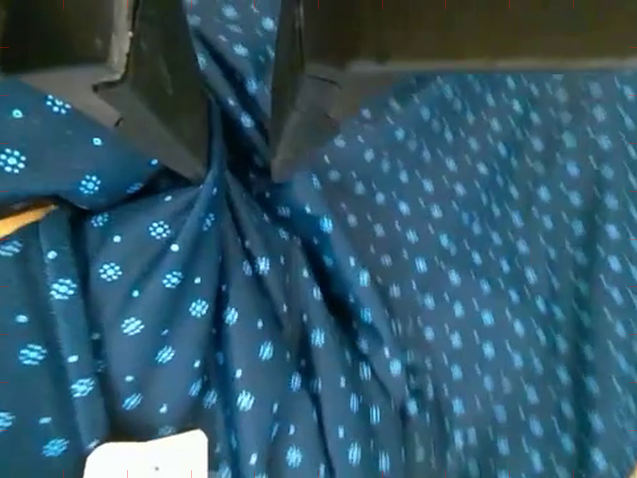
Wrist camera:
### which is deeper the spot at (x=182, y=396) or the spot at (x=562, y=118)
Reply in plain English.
I'd go with the spot at (x=562, y=118).

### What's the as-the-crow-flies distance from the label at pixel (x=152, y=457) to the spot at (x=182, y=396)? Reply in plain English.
Estimated: 0.018 m.

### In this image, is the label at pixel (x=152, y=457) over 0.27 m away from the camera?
Nope.

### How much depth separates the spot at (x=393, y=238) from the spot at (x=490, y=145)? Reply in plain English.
The spot at (x=490, y=145) is 0.037 m farther back.

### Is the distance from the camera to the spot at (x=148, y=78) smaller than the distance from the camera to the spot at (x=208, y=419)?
Yep.

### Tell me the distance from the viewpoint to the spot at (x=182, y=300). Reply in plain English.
Looks like 0.119 m.

